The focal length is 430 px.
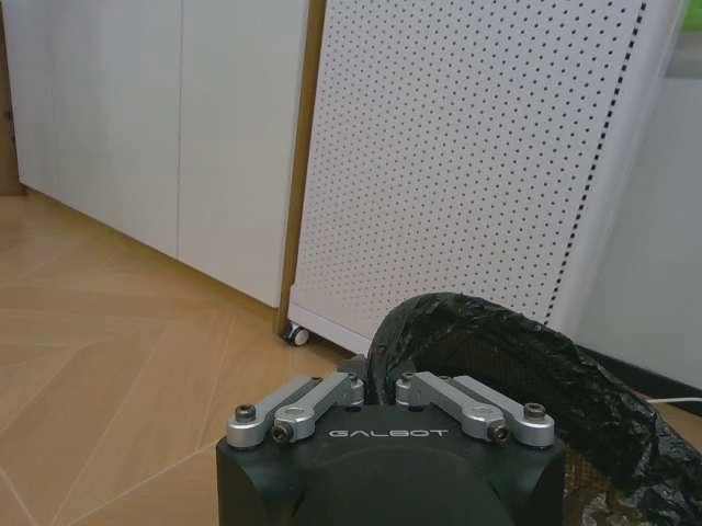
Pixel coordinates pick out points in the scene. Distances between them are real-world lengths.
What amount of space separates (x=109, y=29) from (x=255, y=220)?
0.748 meters

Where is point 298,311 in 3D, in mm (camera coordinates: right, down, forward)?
(-120, 92, 978)

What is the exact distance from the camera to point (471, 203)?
693 millimetres

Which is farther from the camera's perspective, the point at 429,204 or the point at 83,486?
the point at 429,204

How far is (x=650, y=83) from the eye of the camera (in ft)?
1.879

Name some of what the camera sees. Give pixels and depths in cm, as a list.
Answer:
- bin (483, 342): 28.5 cm

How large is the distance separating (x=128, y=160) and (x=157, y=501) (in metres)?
1.026

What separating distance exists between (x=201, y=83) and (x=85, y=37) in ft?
1.852

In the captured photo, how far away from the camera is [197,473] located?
24.35 inches

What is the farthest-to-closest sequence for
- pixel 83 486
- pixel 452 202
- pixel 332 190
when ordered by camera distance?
pixel 332 190
pixel 452 202
pixel 83 486

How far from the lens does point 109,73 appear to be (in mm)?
1240

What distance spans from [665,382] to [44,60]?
206.7 cm

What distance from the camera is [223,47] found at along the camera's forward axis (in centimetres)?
95.4

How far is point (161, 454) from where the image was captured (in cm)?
64.4

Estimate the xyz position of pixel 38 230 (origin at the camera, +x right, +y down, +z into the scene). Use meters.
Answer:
(-1.112, -0.146, 1.526)

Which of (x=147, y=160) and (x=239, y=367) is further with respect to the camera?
(x=147, y=160)

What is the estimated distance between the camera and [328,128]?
84.1 cm

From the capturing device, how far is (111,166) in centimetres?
133.7
